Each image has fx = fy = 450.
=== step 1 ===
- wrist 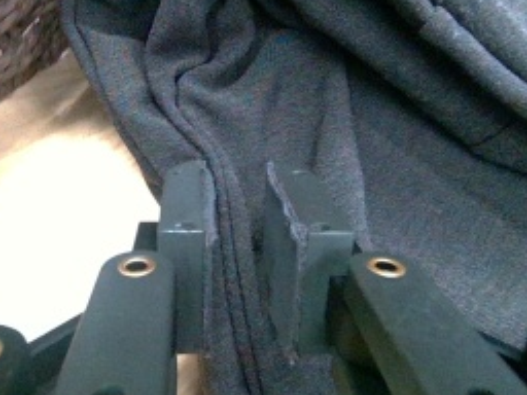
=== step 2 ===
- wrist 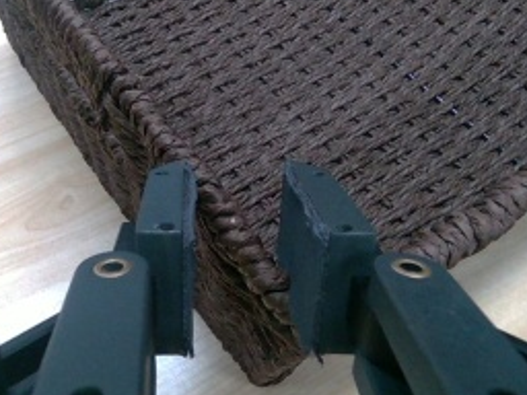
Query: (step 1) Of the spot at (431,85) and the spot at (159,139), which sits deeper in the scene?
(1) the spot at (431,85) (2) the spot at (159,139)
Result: 1
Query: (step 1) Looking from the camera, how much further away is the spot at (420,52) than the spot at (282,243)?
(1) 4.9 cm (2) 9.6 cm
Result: 1
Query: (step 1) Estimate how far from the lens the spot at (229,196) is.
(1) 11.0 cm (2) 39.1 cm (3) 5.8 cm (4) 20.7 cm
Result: 1
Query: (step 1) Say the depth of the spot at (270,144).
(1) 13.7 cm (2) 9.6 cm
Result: 1
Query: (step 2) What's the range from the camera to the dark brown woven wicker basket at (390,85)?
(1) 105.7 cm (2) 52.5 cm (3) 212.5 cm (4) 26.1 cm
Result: 4
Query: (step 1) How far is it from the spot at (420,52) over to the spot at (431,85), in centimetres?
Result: 1.1 cm.
